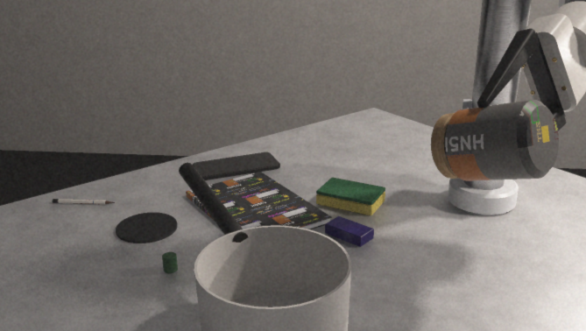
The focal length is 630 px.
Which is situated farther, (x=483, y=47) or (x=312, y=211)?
(x=312, y=211)

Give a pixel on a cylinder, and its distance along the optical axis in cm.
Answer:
(170, 262), 82.7 cm

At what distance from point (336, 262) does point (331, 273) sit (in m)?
0.022

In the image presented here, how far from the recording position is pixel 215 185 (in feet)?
3.520

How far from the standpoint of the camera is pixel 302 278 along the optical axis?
0.771 m

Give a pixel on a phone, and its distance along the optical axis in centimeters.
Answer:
(236, 165), 115.6 centimeters

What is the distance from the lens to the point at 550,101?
0.690 meters

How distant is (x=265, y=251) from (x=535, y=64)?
0.368 meters

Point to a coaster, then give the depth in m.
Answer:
[146,228], 0.945 m

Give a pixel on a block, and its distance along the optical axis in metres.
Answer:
(349, 231), 0.902 metres

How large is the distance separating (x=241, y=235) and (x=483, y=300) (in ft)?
1.004

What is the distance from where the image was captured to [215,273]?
732 mm

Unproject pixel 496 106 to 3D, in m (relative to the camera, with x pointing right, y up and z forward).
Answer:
(0.188, 0.055, 0.592)

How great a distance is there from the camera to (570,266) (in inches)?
33.20

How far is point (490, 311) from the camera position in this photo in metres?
0.753

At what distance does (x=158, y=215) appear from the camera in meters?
0.982

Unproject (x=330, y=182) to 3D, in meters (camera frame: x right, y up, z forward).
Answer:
(0.062, -0.028, 1.041)

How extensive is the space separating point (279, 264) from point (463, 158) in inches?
11.02

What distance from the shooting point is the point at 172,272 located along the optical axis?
833 millimetres
